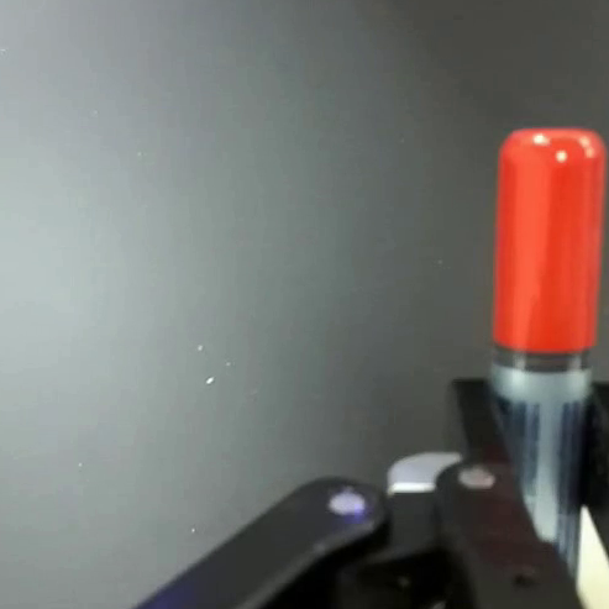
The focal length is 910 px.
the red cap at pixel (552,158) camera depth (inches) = 6
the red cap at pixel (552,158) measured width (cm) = 2
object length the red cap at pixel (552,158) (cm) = 4
